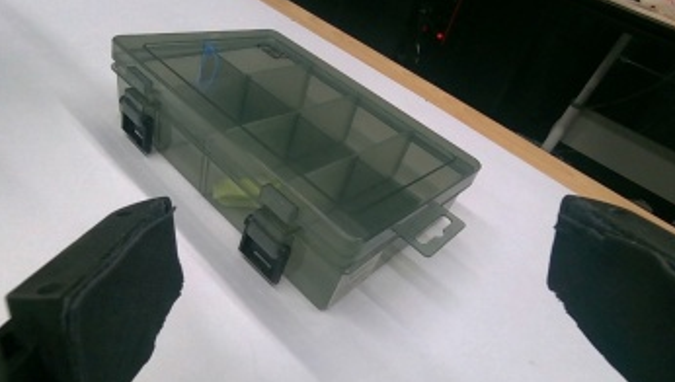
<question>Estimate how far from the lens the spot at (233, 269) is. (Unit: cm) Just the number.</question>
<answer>20.7</answer>
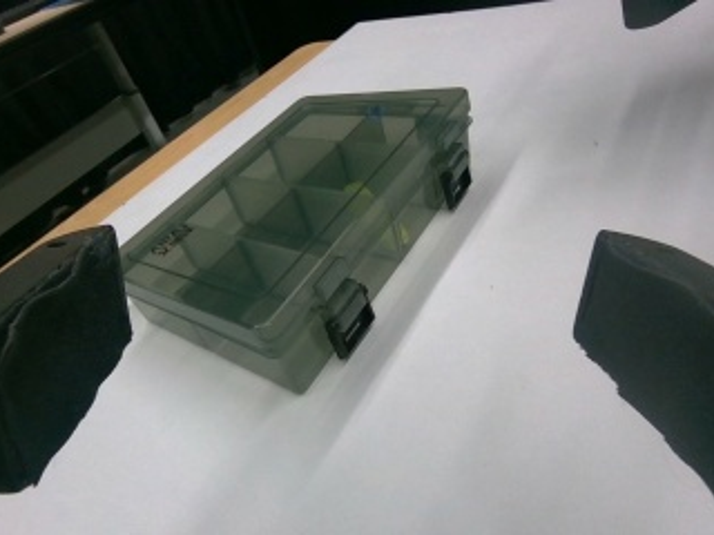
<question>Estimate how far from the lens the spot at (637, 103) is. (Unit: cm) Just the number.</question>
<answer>33.3</answer>
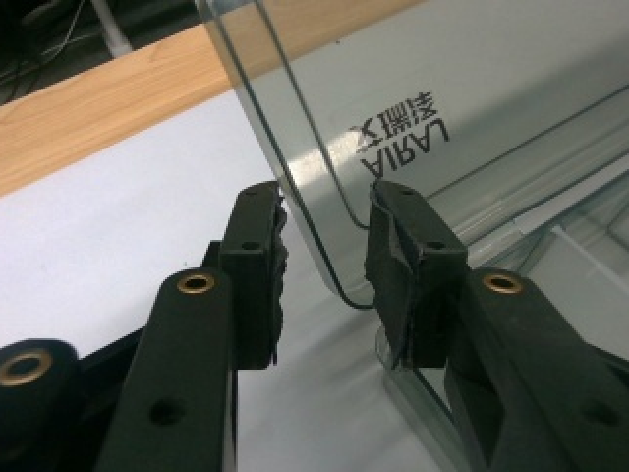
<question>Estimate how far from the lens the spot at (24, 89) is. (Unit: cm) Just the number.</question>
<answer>130.4</answer>
